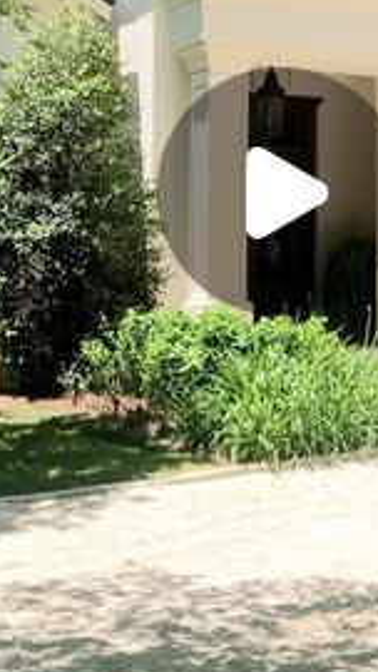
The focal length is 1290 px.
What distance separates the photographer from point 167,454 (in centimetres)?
968

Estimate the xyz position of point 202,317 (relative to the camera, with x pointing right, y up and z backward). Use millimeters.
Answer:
(116, 161, -10929)

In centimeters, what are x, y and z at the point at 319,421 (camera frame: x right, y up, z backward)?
(95, -62, -944)

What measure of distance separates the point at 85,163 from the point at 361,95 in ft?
18.4

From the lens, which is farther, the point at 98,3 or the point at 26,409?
the point at 98,3

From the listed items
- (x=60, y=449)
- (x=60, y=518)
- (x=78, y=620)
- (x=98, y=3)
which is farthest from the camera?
(x=98, y=3)

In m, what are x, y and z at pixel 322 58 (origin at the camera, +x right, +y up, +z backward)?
(1.48, 3.09, -14.16)

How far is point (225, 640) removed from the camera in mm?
5419

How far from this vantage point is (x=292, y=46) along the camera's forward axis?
45.1 feet

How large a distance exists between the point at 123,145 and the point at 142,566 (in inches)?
275

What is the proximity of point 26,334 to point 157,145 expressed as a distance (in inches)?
108

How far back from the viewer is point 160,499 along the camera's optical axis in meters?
8.19

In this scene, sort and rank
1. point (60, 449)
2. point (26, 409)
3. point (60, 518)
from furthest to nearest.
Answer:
point (26, 409) → point (60, 449) → point (60, 518)

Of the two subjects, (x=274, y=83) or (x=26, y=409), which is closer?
(x=26, y=409)

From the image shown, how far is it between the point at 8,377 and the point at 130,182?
7.50ft

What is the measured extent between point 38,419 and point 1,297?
1.76 meters

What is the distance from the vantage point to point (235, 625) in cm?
563

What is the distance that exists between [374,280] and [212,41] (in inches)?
166

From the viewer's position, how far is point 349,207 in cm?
1740

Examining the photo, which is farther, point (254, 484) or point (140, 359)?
point (140, 359)

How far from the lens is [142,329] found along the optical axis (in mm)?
11449

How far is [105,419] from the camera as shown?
11.2 meters

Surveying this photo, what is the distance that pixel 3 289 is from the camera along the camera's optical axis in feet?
41.5
